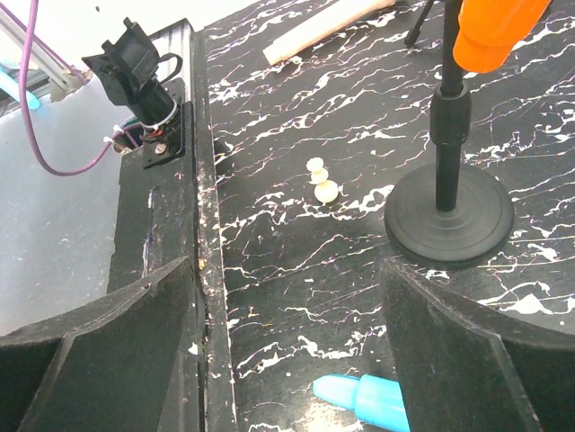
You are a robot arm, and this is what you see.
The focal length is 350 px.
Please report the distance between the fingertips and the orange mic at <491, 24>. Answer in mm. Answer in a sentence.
From the end effector fingertips to the orange mic at <491, 24> it is 132 mm.
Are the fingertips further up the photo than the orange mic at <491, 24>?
No.
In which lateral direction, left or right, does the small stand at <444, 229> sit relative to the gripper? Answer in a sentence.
To reach the small stand at <444, 229>, the hand has to go right.
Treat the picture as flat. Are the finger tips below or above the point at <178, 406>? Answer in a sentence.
In the picture, the finger tips are above the point at <178, 406>.
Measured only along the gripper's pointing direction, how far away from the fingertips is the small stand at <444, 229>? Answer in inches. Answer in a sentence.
The small stand at <444, 229> lies ahead of the gripper tips, along the gripper axis, by 4.6 in.
